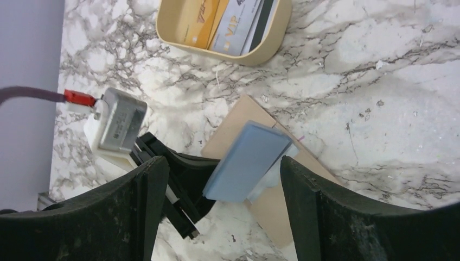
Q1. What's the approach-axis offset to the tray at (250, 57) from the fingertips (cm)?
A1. Roughly 14.8 centimetres

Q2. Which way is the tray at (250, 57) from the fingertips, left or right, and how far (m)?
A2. Right 0.027 metres

